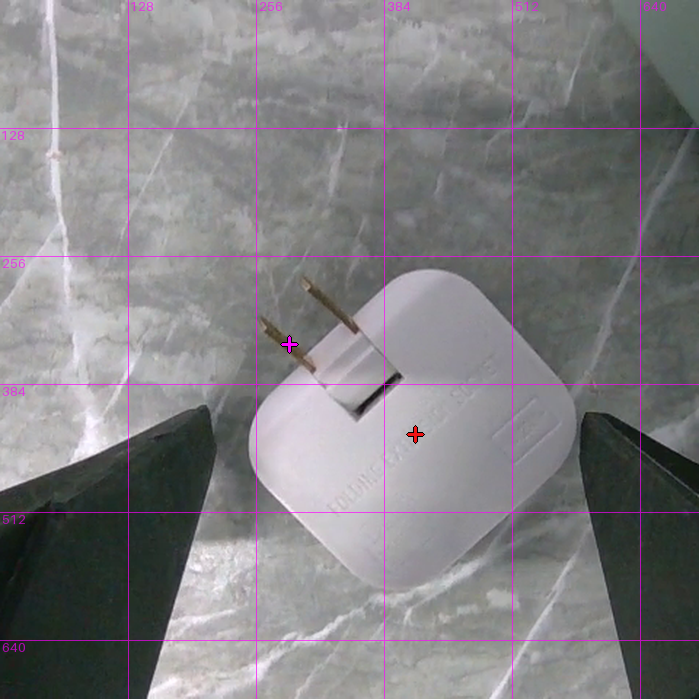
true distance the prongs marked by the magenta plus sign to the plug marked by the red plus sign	0.037 meters
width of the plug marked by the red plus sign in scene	0.065 meters
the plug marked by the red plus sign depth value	0.142 meters
